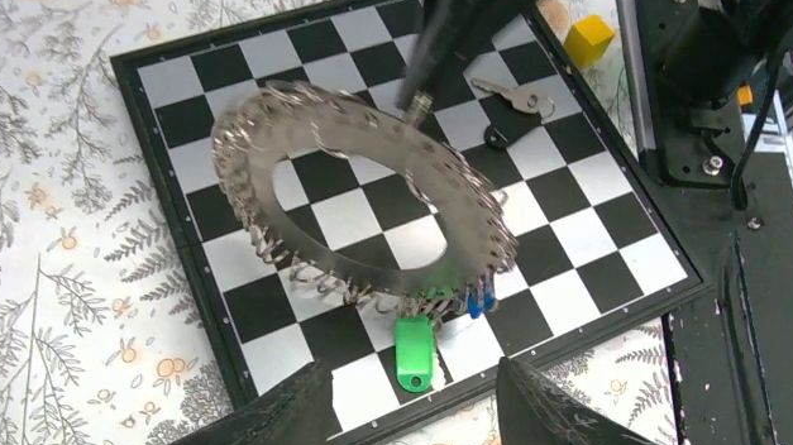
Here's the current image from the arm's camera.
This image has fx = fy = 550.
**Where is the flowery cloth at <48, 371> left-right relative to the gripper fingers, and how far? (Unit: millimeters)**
Left by 220mm

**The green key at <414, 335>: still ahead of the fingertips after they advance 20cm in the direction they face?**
Nope

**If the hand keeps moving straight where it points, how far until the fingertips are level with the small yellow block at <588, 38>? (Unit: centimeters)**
34.8cm

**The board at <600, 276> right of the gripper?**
Yep

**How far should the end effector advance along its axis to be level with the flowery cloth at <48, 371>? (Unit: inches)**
3.7in

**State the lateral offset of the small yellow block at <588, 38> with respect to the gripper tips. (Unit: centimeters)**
Right by 13.4cm

